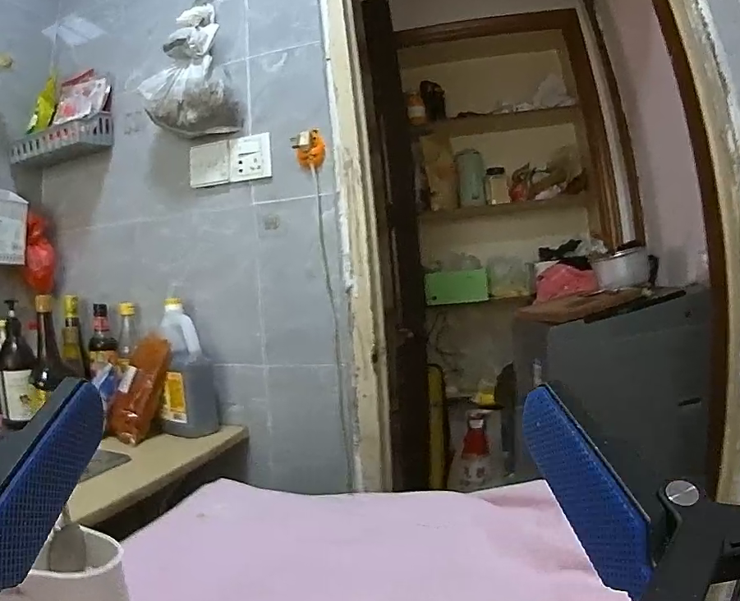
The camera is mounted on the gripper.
* **the point at column 213, row 391 camera range:** 87.0 centimetres
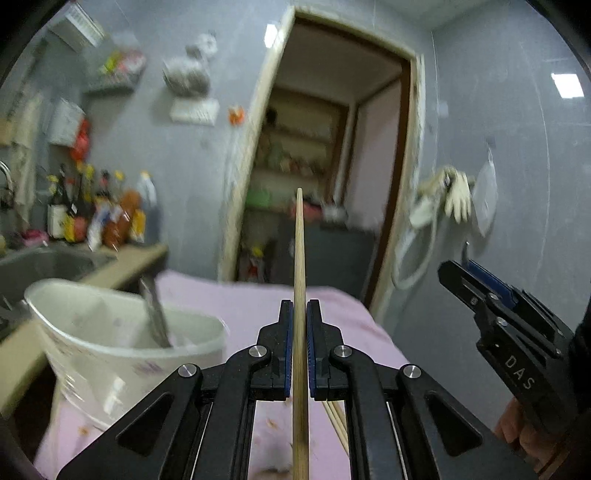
* **the point at column 384, row 289 camera range:** 99.5 centimetres
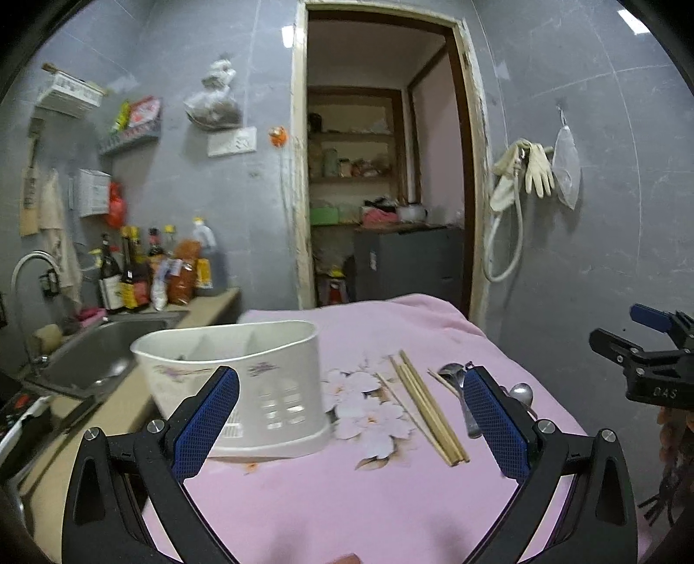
* **the point at column 381, row 518 camera range:** 15.9 centimetres
